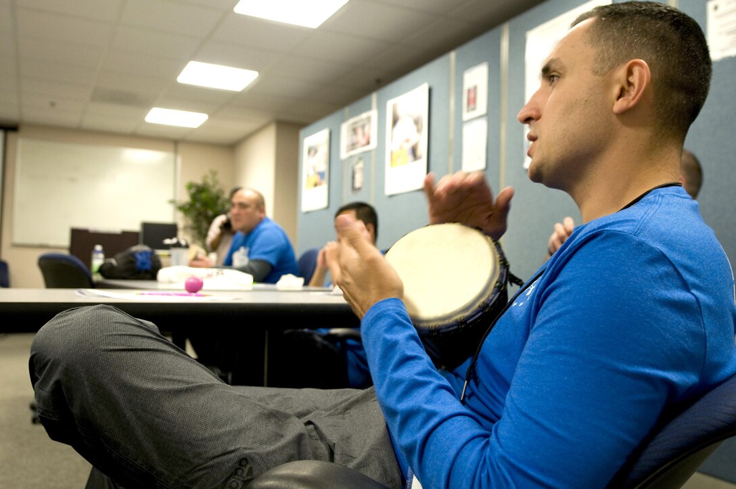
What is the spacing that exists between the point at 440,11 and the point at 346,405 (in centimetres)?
374

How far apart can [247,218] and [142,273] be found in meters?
0.85

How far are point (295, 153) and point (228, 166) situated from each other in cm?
186

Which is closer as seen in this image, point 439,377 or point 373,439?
point 439,377

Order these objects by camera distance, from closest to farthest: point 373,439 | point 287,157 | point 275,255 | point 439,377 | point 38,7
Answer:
1. point 439,377
2. point 373,439
3. point 275,255
4. point 38,7
5. point 287,157

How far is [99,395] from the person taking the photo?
0.78 m

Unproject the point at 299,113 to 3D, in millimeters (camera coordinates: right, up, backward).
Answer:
(-828, 1583, -6973)

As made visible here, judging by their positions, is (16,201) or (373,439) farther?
(16,201)

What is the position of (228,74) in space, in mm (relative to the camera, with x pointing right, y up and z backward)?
(-1339, 1636, -5570)

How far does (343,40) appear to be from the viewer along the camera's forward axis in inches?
185

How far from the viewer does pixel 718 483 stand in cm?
223

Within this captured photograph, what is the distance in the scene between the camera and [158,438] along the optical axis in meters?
0.77

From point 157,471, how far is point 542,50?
310cm

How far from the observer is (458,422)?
2.15 feet

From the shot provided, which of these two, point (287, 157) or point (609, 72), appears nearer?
point (609, 72)

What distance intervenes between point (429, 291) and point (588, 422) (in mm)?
395

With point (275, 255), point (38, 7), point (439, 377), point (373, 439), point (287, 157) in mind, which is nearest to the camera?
point (439, 377)

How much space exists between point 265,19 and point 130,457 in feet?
13.2

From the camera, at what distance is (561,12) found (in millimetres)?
3143

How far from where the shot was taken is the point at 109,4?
13.4ft

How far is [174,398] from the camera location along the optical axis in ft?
2.59

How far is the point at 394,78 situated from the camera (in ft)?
18.7

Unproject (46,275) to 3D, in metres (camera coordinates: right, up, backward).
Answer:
(-1.83, -0.18, -3.29)
